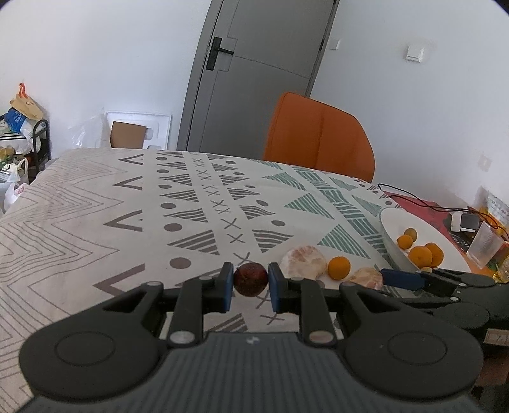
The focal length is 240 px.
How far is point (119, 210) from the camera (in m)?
0.233
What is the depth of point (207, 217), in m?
0.263
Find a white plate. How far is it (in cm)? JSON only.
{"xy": [394, 221], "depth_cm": 35.0}
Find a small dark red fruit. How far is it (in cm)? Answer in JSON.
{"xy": [250, 277], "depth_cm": 12.8}
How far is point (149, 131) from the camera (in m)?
1.410
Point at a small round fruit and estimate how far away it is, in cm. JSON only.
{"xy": [338, 268], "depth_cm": 22.9}
